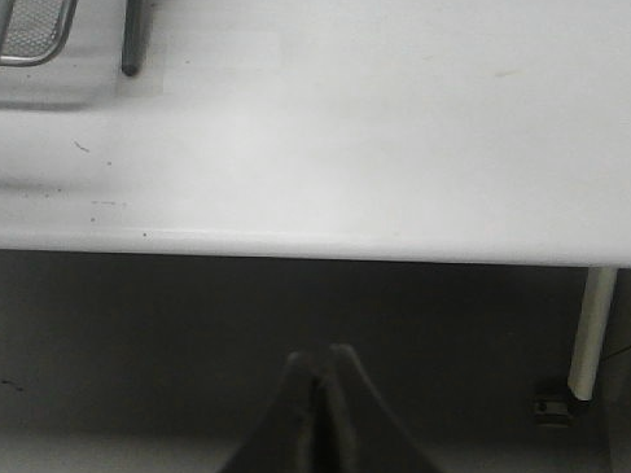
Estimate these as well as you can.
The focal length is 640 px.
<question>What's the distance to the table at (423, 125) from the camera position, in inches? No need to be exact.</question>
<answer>The depth is 16 in.</answer>
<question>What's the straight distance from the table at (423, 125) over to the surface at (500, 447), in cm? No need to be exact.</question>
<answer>Straight line: 77 cm.</answer>
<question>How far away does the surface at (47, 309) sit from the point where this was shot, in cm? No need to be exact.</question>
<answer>Approximately 110 cm.</answer>
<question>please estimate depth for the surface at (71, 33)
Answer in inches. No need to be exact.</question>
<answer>The camera is 17 in from the surface at (71, 33).</answer>
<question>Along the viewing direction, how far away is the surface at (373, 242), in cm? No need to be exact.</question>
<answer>Somewhere near 37 cm.</answer>
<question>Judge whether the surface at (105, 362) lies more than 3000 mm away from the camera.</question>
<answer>Nope.</answer>
